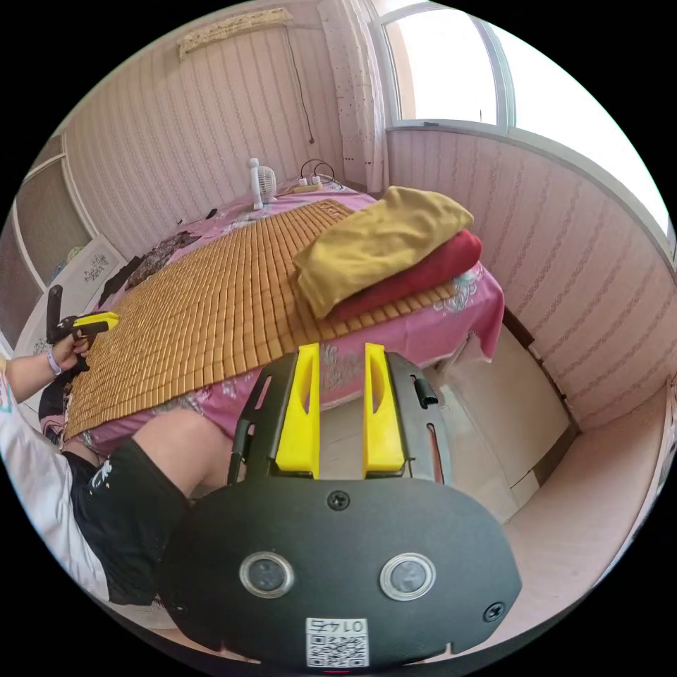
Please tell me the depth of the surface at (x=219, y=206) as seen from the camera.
135.4 cm.
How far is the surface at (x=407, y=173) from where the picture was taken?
107.7 cm.
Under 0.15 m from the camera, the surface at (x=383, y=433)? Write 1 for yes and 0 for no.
1
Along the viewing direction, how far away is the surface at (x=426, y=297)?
36.6 cm.
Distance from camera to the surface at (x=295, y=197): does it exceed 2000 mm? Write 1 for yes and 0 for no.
0
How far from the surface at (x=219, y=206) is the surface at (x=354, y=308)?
193.3 cm.
